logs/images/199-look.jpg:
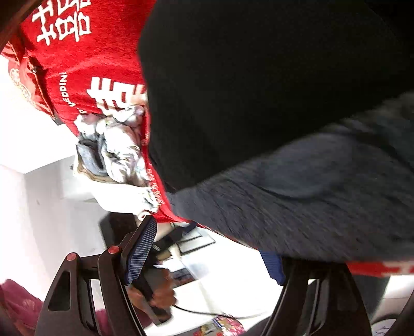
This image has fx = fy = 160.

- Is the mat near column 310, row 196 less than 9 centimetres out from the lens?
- yes
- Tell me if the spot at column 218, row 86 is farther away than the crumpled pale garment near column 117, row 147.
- no
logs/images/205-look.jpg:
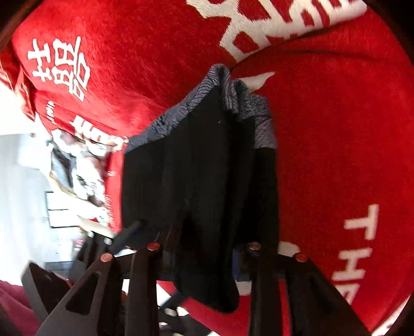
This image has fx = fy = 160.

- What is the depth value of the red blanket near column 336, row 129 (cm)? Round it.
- 10 centimetres
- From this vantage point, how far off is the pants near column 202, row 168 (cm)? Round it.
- 12 centimetres
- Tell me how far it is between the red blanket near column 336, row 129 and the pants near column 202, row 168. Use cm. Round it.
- 12 centimetres
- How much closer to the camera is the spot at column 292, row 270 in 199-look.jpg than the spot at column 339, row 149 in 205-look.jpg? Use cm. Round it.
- 3 centimetres
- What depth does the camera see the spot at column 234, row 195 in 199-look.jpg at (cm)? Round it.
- 10 centimetres
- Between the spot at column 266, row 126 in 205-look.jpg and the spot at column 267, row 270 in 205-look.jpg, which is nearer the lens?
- the spot at column 267, row 270 in 205-look.jpg
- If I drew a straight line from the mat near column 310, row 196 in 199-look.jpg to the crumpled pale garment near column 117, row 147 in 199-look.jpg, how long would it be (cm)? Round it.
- 70 centimetres
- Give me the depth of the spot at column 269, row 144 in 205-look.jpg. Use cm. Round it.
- 13 centimetres
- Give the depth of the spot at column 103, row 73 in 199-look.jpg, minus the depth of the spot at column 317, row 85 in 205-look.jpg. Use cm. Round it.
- 29 centimetres
